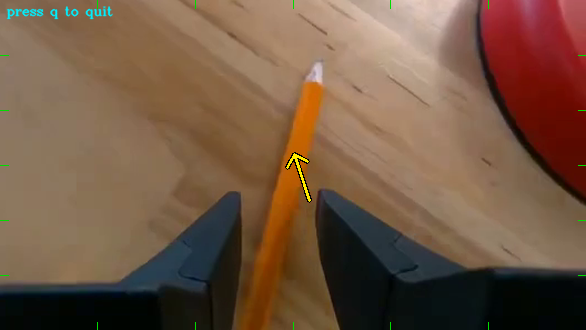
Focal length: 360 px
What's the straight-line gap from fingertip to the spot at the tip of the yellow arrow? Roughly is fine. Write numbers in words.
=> One inch.
